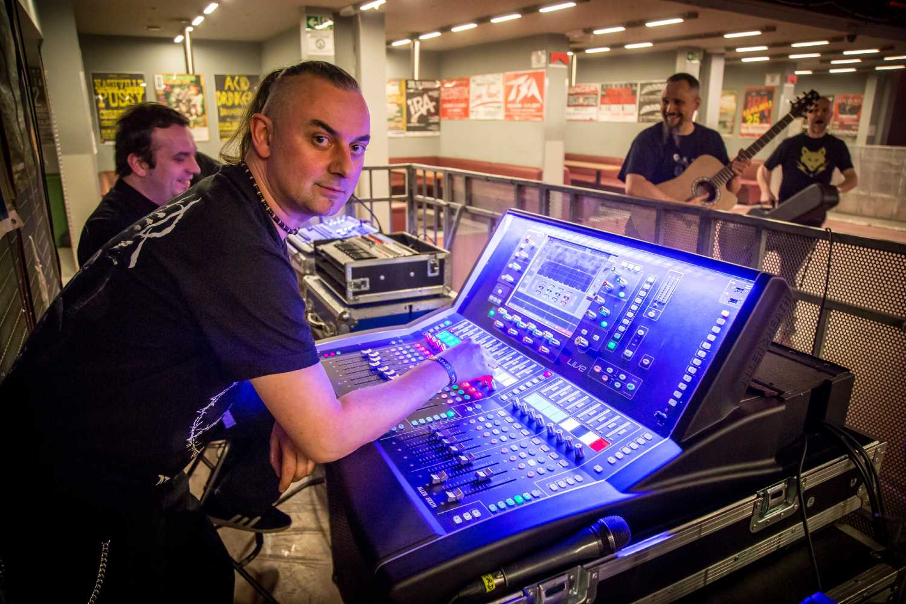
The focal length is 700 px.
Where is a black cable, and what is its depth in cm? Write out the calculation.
Location: (806, 515)
Edge pixels: (803, 435), (819, 589)
Size in the image = sqrt((819 - 803)^2 + (589 - 435)^2) = 155 px
Real size: about 31.0 cm
Depth = focal length * real size / size in the image = 700 * 31.0 / 155 = 140.0 cm
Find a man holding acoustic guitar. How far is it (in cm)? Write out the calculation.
Location: (682, 155)
Edge pixels: (668, 79), (699, 204)
Size in the image = sqrt((699 - 668)^2 + (204 - 79)^2) = 129 px
Real size: about 54.7 cm
Depth = focal length * real size / size in the image = 700 * 54.7 / 129 = 296.8 cm
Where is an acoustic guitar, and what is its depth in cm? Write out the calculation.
Location: (722, 174)
Edge pixels: (673, 197), (818, 96)
Size in the image = sqrt((818 - 673)^2 + (197 - 96)^2) = 177 px
Real size: about 74.8 cm
Depth = focal length * real size / size in the image = 700 * 74.8 / 177 = 295.8 cm
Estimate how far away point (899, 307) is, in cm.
176.0
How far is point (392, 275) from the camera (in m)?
2.614
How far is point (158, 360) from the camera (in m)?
1.325
